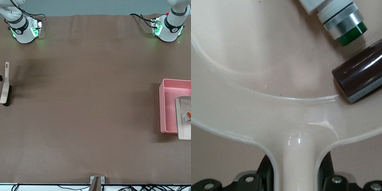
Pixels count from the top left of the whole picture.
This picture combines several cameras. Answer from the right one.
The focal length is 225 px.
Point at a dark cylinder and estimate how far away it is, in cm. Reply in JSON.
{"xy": [371, 68], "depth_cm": 17.0}
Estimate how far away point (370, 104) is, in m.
0.171
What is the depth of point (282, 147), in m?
0.147
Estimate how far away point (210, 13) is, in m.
0.185
